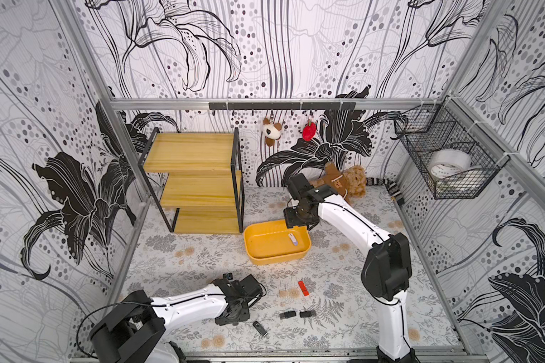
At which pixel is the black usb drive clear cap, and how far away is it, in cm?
(282, 316), 86.1 cm
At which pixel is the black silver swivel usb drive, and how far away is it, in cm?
(262, 331), 82.8 cm
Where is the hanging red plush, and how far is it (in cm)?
(309, 131), 96.3 cm
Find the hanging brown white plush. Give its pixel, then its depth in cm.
(271, 132), 96.3 cm
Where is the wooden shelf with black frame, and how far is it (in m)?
(204, 170), 0.807 m
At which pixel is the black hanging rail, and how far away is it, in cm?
(344, 106), 92.8 cm
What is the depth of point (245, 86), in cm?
91.3
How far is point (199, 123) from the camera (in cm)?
102.1
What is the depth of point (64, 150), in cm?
74.0
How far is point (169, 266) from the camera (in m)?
0.996
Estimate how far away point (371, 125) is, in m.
1.039
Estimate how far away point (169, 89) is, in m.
0.913
